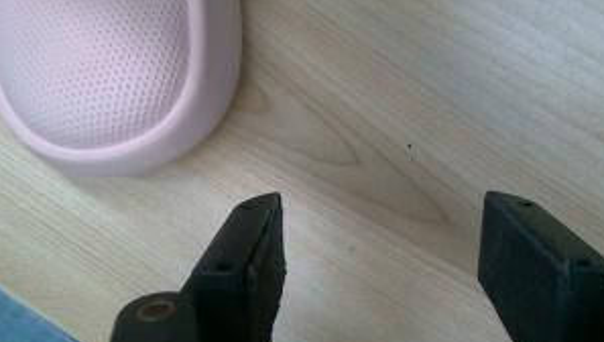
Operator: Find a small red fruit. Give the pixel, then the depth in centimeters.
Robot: no small red fruit visible
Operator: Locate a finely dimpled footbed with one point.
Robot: (90, 41)
